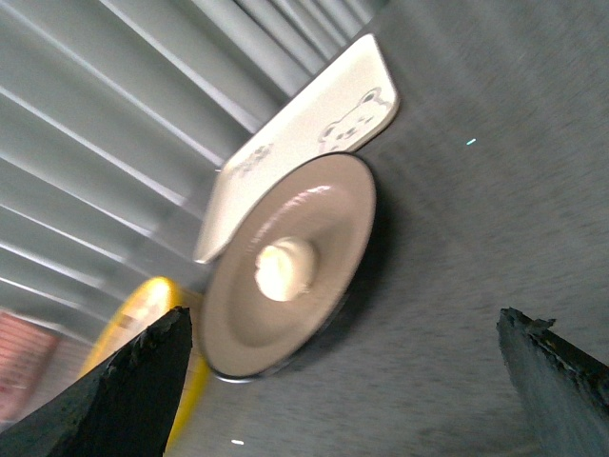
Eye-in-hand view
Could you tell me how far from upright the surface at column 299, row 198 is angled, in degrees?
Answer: 59°
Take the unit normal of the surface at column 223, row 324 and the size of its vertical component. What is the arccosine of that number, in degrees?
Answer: 26°
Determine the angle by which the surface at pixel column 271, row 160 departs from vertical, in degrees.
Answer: 89°
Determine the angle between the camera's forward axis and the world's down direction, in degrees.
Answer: 61°
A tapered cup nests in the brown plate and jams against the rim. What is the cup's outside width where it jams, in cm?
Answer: 20 centimeters
